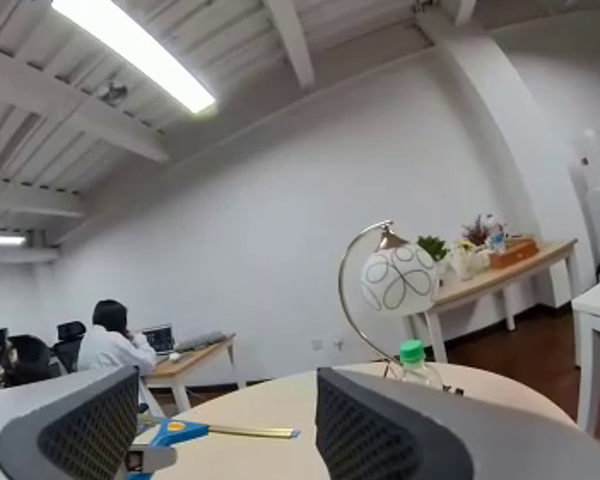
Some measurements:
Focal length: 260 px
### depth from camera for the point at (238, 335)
I'd say 2.56 m.

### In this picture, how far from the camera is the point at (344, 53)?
It's roughly 2.38 m from the lens.

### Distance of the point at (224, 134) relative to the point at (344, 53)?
Approximately 1.51 m.

